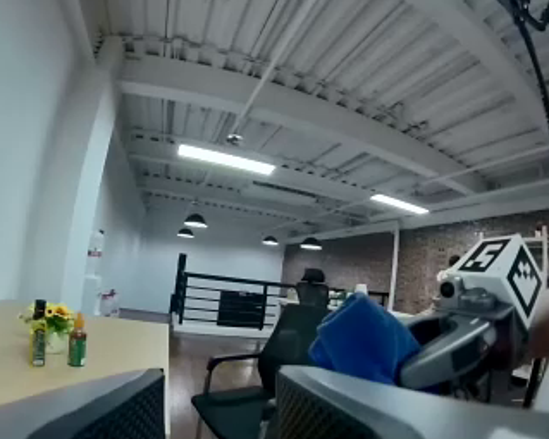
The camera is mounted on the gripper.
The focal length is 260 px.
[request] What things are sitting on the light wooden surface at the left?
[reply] Yellow flowers and two small bottles
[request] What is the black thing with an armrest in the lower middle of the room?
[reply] An office chair
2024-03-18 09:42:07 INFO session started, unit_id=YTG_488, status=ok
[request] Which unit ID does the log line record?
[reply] YTG_488
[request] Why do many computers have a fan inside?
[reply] The fan moves air to carry heat away from parts such as the processor.
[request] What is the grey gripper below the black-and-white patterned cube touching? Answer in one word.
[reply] Cloth
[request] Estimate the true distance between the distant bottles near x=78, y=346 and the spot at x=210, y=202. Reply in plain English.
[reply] Estimated: 14.7 ft.
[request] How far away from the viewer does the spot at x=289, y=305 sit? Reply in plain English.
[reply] Roughly 4.9 ft.
